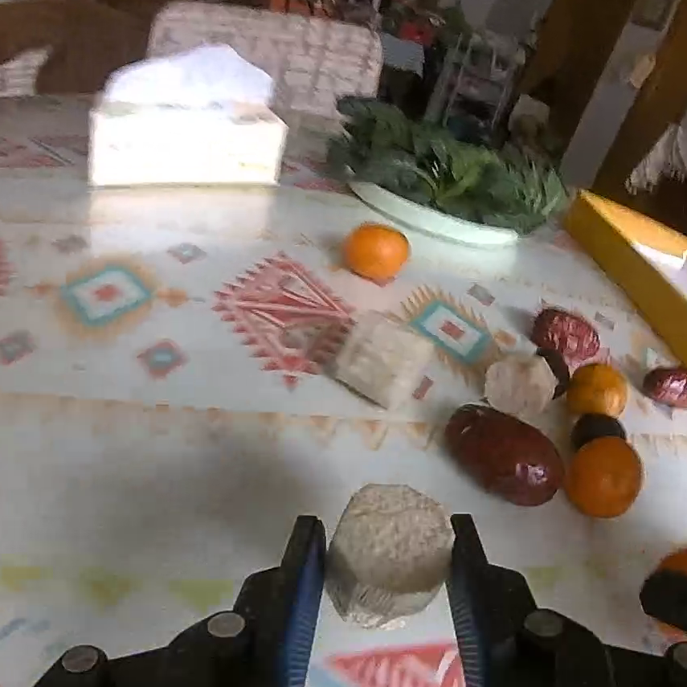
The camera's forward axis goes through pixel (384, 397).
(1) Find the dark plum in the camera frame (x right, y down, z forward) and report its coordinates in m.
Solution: (0.098, 0.012, 0.213)
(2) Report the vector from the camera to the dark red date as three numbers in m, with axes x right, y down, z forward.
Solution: (0.044, 0.019, 0.177)
